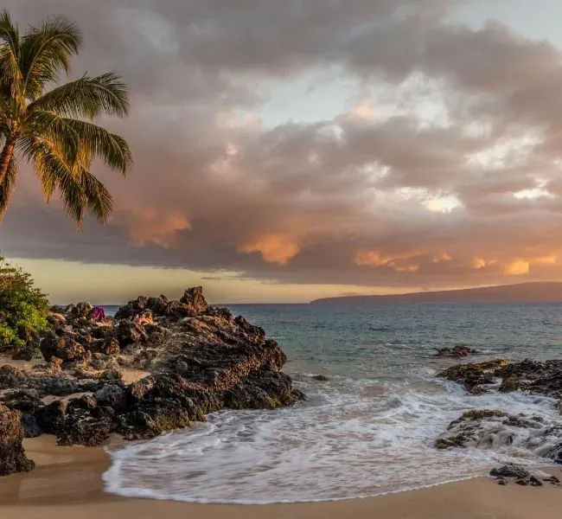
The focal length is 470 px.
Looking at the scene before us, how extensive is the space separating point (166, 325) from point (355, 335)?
124 feet

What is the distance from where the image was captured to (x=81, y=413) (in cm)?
1252

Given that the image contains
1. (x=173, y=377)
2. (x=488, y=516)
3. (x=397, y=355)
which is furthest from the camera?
(x=397, y=355)

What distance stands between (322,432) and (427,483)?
16.9ft

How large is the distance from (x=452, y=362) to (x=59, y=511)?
3068 cm

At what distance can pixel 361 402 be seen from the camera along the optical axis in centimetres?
1866

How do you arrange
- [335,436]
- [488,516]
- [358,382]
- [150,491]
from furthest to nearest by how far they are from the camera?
[358,382] → [335,436] → [150,491] → [488,516]

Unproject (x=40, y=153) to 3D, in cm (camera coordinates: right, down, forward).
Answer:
(-883, -388, 1712)

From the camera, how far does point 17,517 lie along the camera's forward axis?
23.8ft

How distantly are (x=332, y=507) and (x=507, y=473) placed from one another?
3.87 meters

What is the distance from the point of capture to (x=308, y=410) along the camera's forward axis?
17.1m

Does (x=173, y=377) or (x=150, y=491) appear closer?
(x=150, y=491)

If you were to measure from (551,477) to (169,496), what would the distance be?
7.35 metres

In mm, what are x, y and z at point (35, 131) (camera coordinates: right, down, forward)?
(-8661, -4537, 16500)

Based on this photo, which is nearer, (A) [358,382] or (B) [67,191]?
(B) [67,191]

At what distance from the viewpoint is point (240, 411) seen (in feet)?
54.0

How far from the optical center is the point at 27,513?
743 centimetres

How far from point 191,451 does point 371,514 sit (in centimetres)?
555

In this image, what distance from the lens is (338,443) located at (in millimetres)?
12531

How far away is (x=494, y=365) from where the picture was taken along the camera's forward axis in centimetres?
2831

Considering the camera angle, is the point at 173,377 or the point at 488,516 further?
the point at 173,377

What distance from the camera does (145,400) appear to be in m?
14.1

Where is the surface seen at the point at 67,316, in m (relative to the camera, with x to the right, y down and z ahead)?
(-13.15, 3.48, 28.69)
